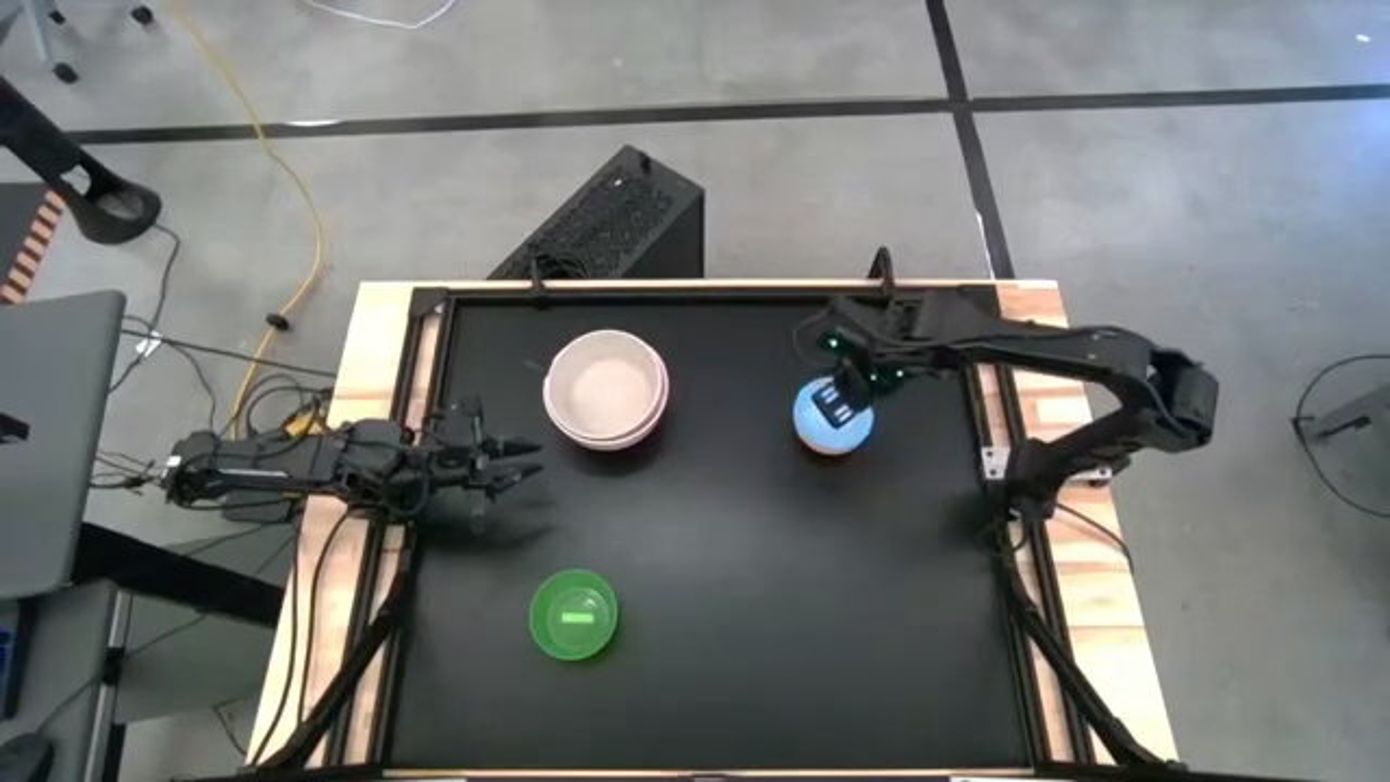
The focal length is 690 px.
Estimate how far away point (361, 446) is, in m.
0.789
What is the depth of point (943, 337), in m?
0.719
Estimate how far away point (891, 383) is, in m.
0.851
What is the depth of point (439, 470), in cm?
85.8
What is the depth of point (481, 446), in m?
0.922
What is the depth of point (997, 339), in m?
0.708
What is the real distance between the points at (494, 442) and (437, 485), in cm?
8.8
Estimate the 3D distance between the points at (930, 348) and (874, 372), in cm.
13.4
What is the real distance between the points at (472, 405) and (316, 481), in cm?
20.6
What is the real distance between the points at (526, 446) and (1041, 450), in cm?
67.4
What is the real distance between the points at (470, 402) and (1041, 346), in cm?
69.3
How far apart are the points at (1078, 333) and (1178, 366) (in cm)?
11.0
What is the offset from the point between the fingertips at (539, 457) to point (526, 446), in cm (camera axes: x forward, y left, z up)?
-0.2, 1.7, 1.5
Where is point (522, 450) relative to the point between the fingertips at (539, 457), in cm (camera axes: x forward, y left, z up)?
0.4, 2.4, 0.8
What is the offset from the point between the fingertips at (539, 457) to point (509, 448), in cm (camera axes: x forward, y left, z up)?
-0.2, 4.0, 1.2
